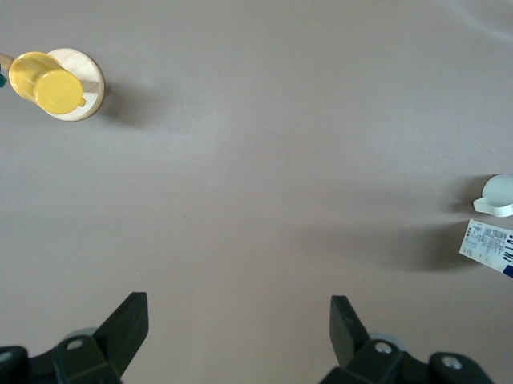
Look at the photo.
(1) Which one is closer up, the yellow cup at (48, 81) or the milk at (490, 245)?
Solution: The yellow cup
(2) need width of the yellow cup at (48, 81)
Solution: 6.3 centimetres
